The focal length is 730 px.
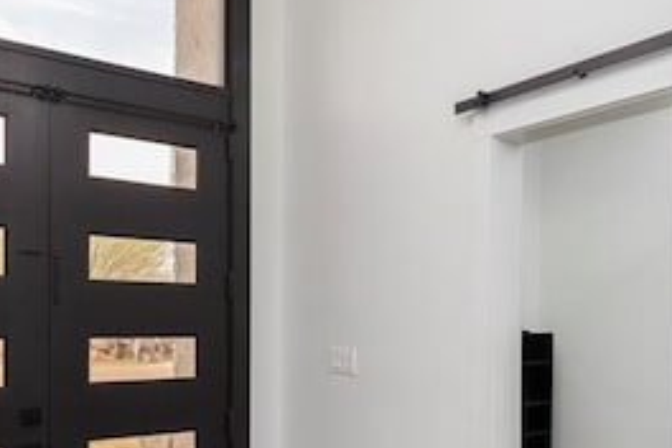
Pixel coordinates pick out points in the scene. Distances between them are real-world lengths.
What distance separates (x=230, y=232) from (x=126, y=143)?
1.99 ft

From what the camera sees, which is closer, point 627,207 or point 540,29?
point 540,29

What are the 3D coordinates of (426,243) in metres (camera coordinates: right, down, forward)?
(0.37, 0.08, 2.89)

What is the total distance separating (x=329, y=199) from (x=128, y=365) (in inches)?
46.7

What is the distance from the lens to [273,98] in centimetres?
395

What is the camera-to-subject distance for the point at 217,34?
3.89 metres

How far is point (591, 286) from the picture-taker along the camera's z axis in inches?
227

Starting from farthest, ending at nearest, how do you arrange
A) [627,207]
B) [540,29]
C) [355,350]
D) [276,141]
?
[627,207] > [276,141] > [355,350] > [540,29]

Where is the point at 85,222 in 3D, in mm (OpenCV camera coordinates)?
(-1057, 19, 3325)

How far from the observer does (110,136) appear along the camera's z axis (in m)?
3.47

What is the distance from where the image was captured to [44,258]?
321 cm

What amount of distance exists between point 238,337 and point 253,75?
131cm

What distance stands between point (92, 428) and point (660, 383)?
3.94 metres

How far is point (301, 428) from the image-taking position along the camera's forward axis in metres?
3.61

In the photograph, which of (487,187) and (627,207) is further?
(627,207)

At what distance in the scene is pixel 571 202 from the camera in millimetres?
6035

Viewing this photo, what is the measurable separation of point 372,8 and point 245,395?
1902 millimetres

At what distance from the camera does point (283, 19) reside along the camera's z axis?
13.2ft

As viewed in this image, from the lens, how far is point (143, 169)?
354 centimetres

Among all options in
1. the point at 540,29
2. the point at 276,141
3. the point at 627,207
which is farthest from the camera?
the point at 627,207

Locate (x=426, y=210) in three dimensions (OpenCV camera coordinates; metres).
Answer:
(0.37, -0.04, 2.91)

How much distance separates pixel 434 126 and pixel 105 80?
1.50m
